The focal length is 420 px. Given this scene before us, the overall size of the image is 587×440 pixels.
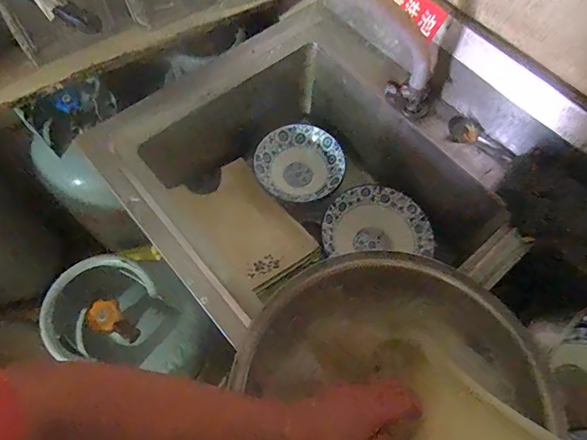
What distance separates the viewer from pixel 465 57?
70.6cm

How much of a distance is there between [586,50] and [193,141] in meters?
0.642

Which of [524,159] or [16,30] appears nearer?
[524,159]

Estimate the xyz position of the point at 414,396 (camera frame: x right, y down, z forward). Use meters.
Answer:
(0.142, 0.208, 0.498)

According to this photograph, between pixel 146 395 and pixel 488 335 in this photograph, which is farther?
pixel 488 335

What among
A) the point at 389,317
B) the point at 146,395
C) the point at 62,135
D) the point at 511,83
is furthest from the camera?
the point at 62,135

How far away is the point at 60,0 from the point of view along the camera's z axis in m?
0.761

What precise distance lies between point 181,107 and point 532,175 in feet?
2.022

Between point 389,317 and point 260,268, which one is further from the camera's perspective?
point 260,268

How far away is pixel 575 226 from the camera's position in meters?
0.654

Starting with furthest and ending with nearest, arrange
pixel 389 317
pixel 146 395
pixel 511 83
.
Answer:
pixel 511 83 > pixel 389 317 > pixel 146 395

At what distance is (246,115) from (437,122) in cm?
38.4

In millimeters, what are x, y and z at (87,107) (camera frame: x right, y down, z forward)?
(-465, -255, 957)

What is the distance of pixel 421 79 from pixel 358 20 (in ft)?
0.681

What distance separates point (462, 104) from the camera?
0.739 metres

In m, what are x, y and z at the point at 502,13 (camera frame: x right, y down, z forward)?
(0.320, -0.316, 0.648)

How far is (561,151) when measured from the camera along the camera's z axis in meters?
0.675

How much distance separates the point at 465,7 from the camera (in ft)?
2.253

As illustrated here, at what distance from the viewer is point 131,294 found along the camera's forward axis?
832 millimetres

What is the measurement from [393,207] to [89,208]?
2.559 feet

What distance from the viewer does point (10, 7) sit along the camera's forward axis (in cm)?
80.5

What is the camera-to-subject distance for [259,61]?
2.735 ft

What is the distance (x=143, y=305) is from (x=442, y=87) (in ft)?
2.258
